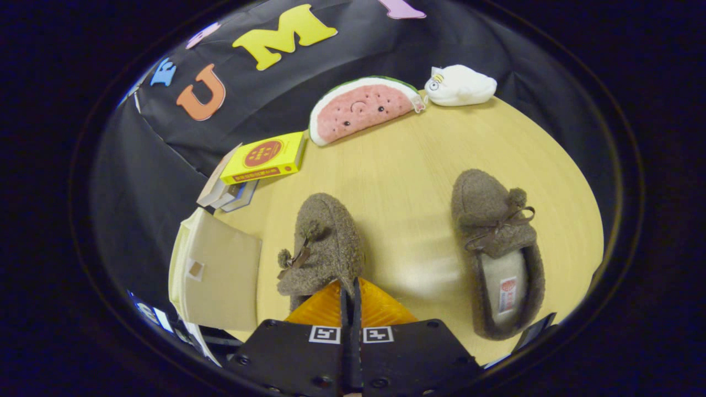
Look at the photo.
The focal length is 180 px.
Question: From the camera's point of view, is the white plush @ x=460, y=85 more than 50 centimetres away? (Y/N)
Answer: N

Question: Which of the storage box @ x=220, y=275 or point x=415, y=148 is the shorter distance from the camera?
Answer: the storage box @ x=220, y=275

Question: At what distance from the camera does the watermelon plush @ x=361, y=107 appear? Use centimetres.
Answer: 37.5 centimetres

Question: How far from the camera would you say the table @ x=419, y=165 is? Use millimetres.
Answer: 312 millimetres

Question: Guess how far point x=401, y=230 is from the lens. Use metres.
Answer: 0.256 metres

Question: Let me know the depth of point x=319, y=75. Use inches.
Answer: 20.2 inches

